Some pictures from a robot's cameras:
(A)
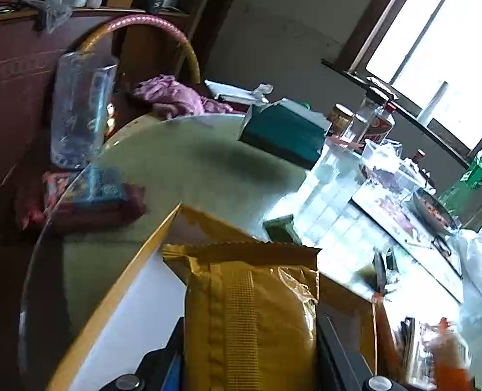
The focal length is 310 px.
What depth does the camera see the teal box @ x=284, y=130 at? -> It's 19.8 in away.
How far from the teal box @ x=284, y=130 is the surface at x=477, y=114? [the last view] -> 58.6 in
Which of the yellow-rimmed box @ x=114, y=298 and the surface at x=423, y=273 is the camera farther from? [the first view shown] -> The surface at x=423, y=273, by depth.
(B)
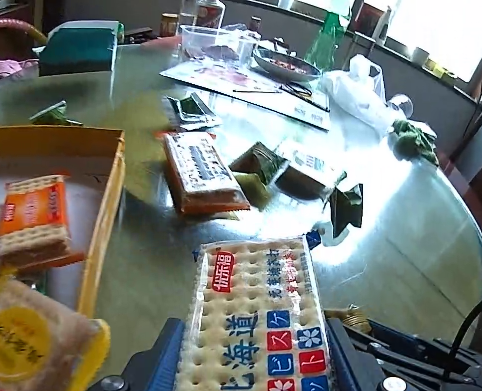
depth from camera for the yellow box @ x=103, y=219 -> That's 7.9 in.
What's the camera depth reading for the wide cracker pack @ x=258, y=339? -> About 4.1 in from the camera.
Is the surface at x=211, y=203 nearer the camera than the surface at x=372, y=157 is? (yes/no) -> yes
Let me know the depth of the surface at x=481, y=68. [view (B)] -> About 50.5 in.
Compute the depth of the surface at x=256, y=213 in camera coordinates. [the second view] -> I'd estimate 13.0 in.
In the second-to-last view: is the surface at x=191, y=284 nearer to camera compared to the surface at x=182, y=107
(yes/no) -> yes
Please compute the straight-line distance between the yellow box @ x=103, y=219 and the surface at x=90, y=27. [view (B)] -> ~16.9 in
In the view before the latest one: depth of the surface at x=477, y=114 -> 50.4 in.
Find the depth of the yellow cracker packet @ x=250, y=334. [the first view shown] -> About 3.6 in.
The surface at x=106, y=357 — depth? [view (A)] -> The depth is 7.1 in.
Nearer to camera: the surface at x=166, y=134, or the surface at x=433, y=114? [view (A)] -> The surface at x=166, y=134 is nearer.
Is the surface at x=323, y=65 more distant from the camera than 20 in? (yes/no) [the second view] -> yes
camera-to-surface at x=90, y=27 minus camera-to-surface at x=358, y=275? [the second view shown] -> The gap is 5.3 in.
